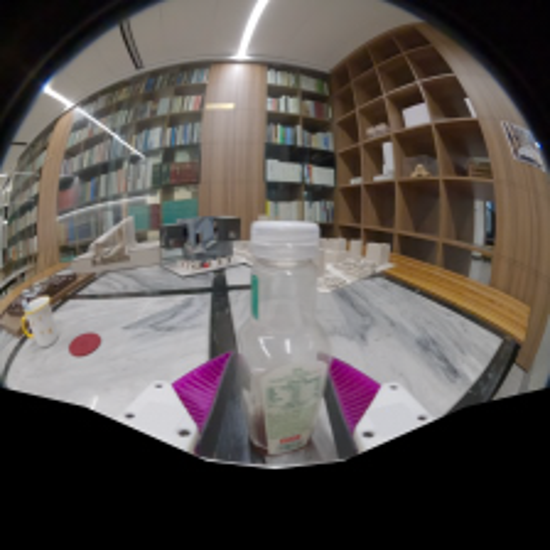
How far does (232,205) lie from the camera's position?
2291 mm

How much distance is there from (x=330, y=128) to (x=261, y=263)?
315.5 cm

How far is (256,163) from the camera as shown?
2.235 meters

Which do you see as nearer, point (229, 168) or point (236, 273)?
point (236, 273)

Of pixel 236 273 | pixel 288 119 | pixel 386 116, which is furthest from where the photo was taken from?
pixel 288 119

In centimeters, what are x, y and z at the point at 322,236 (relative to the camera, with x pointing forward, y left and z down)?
(298.9, -67.9, -53.5)

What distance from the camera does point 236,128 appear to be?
2.058 meters

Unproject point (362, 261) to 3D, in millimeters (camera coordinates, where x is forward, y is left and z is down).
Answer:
(905, -387, -58)

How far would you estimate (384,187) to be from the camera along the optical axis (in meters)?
1.991

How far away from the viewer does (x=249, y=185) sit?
2283mm

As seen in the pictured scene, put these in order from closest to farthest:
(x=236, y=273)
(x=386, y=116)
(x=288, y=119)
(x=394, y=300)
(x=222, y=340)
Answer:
(x=222, y=340) < (x=394, y=300) < (x=236, y=273) < (x=386, y=116) < (x=288, y=119)

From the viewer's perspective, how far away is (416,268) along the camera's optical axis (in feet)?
3.809

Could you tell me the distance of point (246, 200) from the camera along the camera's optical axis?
7.606ft

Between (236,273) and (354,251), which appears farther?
(354,251)

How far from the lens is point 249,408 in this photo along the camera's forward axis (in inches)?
5.59

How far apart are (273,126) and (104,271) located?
2.404 meters

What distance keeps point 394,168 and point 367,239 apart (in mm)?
922

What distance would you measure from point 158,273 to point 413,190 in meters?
2.232

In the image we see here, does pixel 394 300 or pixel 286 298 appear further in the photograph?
pixel 394 300

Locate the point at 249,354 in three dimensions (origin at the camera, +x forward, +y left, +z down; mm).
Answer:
(131, 17, 52)

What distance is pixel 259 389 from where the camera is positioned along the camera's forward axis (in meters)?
0.126

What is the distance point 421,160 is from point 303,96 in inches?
78.74

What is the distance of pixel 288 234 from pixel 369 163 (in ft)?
8.146
